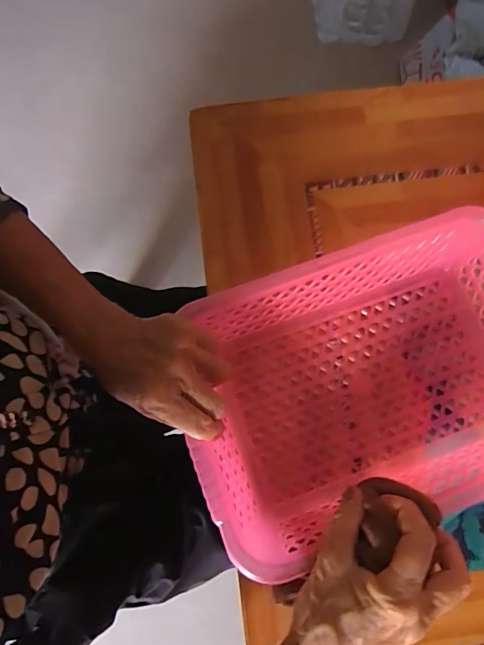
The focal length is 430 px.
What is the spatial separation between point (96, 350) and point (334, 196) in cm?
28.7

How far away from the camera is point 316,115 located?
48.4cm

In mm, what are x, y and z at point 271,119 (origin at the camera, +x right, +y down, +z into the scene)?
(34, -223, 481)

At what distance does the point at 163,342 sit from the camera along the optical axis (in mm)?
319

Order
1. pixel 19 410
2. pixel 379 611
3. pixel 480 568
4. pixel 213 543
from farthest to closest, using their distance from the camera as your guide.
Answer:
pixel 213 543
pixel 480 568
pixel 19 410
pixel 379 611

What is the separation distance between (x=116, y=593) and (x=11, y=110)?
1.845 metres

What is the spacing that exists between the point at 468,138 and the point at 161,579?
0.556 meters

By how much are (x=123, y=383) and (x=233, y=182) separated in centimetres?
26.0

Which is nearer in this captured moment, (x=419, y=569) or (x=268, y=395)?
(x=419, y=569)

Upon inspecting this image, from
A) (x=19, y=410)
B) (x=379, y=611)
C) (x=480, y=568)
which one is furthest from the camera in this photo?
(x=480, y=568)

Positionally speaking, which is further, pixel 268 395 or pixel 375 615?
pixel 268 395

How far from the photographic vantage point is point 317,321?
41.8cm

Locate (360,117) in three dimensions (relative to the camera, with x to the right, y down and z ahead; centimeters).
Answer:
(13.3, -22.8, 48.1)

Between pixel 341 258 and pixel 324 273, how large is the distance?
1.9 centimetres

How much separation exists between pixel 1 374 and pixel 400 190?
40.8 cm

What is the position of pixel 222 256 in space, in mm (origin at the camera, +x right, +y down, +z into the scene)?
(-19, -68, 452)

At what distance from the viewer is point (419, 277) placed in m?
0.420

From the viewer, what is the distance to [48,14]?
4.747 feet

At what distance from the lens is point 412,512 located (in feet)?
0.906

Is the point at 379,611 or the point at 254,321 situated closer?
the point at 379,611

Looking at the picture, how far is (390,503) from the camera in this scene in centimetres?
28.6

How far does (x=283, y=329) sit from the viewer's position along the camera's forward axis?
419 mm

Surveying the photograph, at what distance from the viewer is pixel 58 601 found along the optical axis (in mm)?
385
